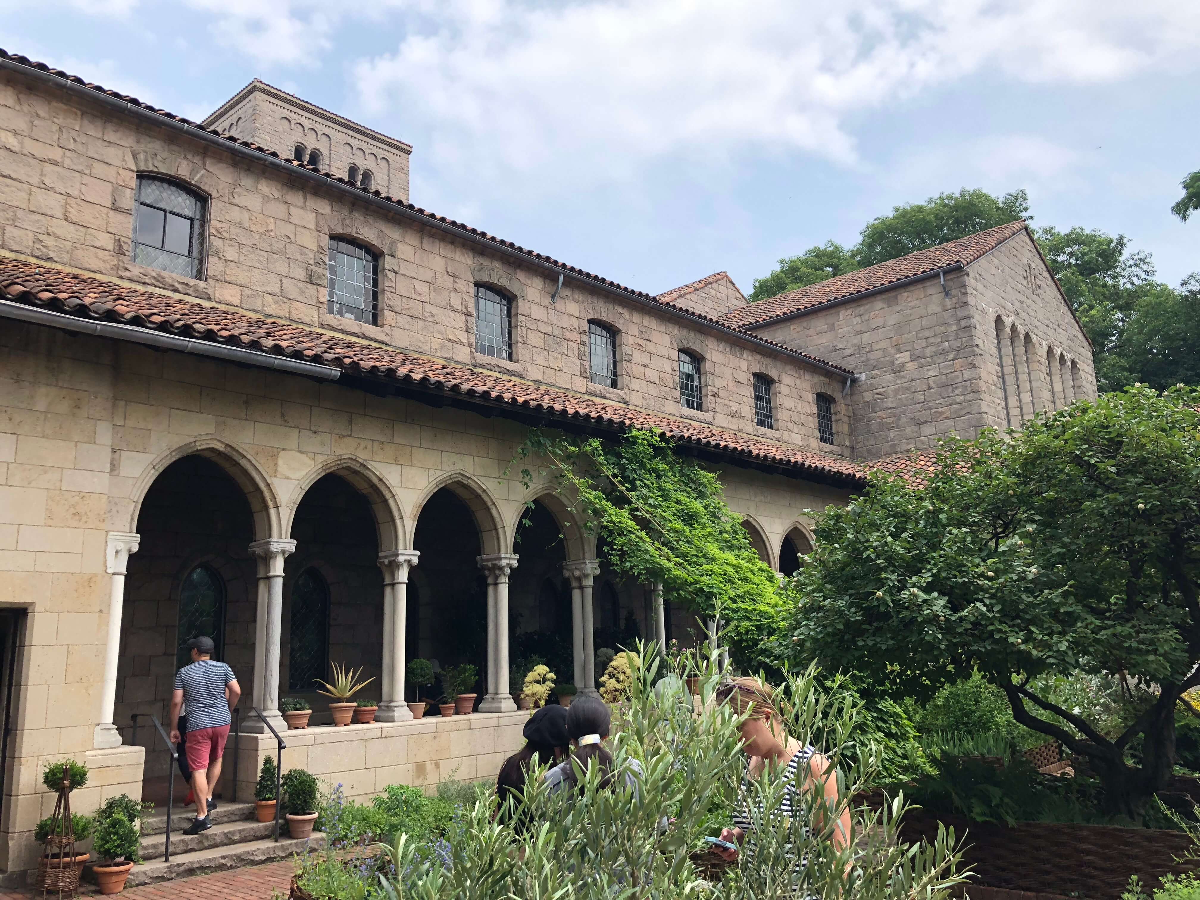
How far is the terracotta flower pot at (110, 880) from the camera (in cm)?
687.9
